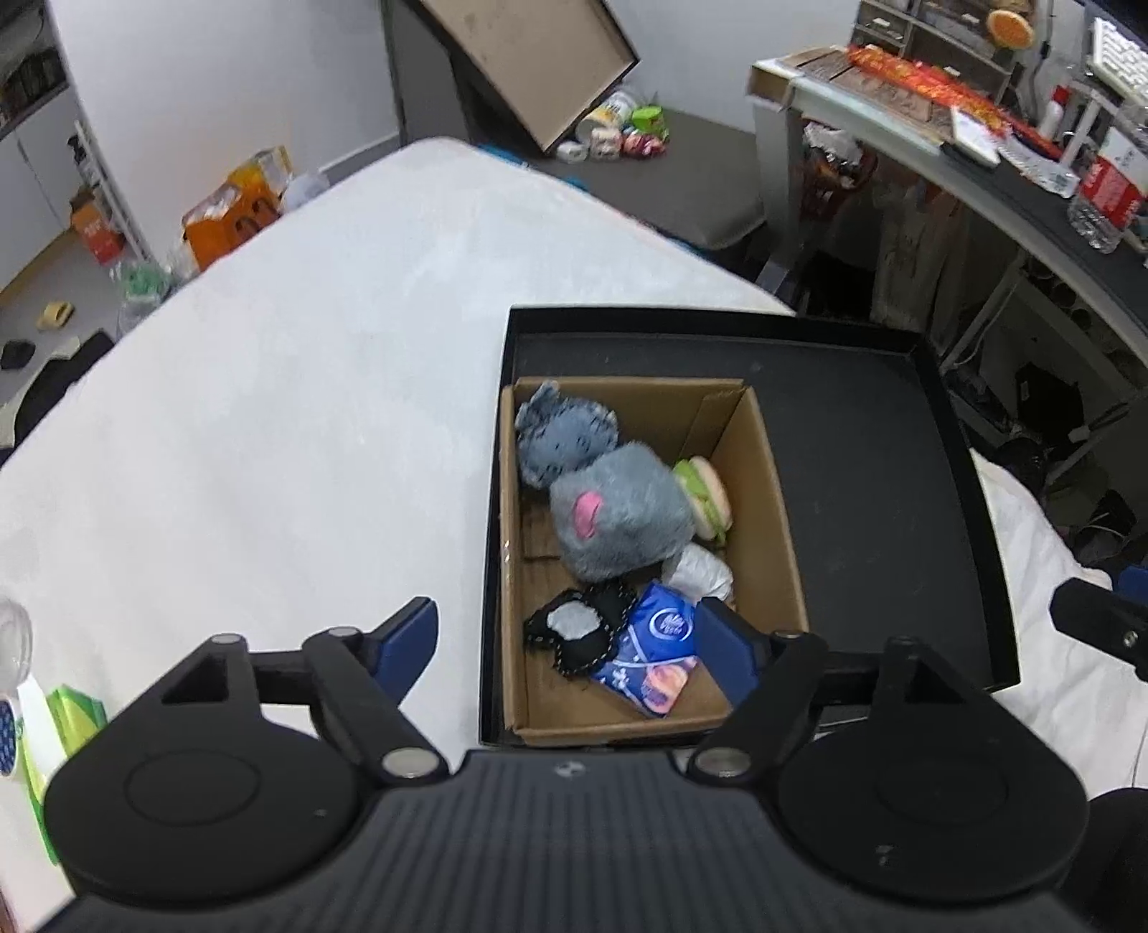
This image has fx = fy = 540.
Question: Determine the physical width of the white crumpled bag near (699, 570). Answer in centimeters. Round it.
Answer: Maybe 3 centimeters.

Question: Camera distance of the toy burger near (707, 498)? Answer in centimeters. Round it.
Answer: I'd say 33 centimeters.

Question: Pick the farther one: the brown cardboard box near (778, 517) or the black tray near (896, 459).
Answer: I think the black tray.

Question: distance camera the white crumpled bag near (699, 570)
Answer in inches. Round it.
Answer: About 13 inches from the camera.

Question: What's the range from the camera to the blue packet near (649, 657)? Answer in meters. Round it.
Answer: Around 0.31 meters.

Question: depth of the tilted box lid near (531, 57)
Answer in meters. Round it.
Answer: The depth is 0.63 meters.

